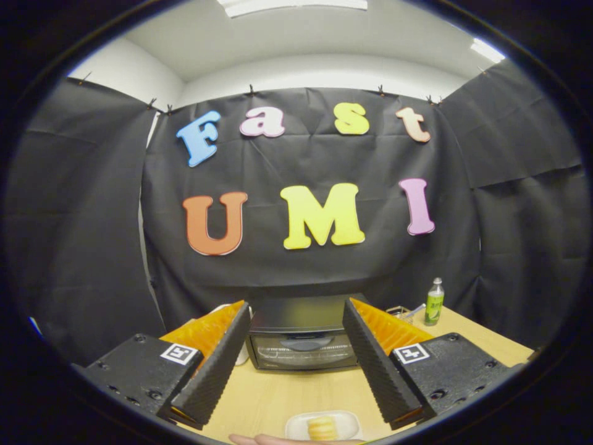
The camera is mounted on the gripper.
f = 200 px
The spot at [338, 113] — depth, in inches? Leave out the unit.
36.4
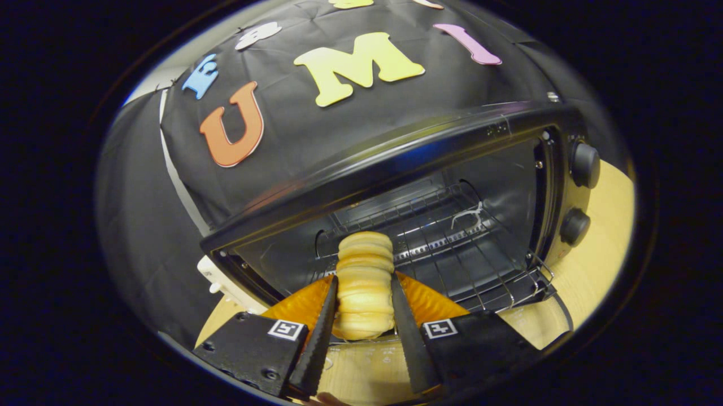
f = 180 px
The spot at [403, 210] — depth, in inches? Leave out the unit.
11.5
